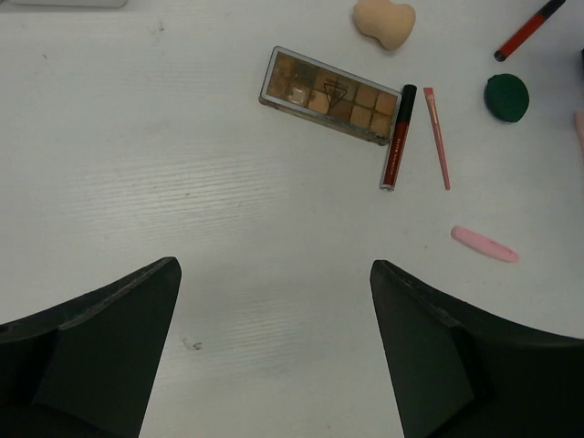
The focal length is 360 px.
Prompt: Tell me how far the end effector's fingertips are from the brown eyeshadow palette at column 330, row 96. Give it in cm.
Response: 22.7 cm

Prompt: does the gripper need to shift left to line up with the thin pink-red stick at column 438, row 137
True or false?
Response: false

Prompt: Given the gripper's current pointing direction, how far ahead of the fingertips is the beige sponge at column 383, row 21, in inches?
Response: 10.2 in

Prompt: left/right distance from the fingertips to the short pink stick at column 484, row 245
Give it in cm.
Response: right by 20.3 cm

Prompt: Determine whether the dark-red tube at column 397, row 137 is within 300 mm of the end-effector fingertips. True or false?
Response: true

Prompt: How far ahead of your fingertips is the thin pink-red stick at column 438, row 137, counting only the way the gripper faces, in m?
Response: 0.209 m

